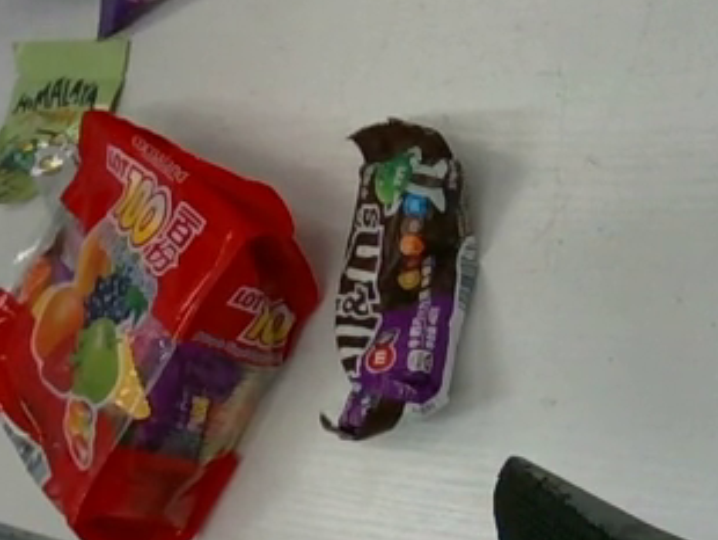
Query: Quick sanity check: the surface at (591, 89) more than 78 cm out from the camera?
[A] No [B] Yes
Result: A
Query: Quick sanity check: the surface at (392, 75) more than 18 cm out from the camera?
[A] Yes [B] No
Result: A
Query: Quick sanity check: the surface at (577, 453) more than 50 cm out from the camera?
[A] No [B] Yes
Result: A
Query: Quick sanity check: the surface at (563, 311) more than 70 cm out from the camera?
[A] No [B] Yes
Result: A
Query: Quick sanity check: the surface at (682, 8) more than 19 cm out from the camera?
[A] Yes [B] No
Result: A
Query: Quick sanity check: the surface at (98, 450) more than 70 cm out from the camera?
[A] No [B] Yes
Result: A
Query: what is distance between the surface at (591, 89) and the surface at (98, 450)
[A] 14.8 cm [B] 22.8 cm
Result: B
